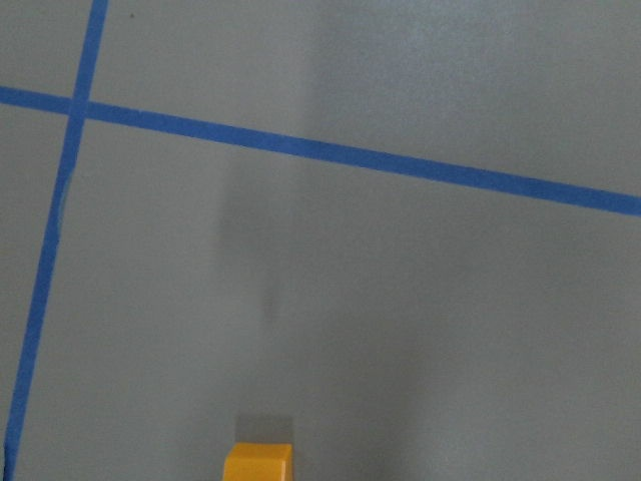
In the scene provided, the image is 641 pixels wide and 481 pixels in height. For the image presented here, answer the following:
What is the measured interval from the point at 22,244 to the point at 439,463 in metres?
0.261

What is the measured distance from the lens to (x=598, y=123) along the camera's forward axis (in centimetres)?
23.7

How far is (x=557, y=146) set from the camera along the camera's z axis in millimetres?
239

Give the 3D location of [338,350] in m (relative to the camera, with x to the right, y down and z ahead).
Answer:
(0.009, 0.060, 0.249)

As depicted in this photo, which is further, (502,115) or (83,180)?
(83,180)

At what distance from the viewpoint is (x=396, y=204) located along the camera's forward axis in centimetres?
24.7

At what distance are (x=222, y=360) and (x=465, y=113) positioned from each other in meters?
0.186

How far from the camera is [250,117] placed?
25.4 centimetres

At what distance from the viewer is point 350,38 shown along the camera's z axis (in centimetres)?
25.0

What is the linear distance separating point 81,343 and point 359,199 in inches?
6.91

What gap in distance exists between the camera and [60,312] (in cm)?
26.3

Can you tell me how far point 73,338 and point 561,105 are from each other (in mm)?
293

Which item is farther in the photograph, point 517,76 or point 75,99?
point 75,99

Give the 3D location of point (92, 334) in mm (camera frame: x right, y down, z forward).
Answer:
(-129, 54, 261)

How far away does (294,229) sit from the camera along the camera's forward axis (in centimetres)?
25.2

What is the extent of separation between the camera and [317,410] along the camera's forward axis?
250 mm

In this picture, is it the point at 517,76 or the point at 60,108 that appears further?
the point at 60,108

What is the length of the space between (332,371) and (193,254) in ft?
0.325

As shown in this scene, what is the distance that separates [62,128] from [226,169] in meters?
0.099

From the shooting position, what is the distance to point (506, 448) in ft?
0.789

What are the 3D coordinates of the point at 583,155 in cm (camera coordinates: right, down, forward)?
(13.5, -4.3, 23.8)
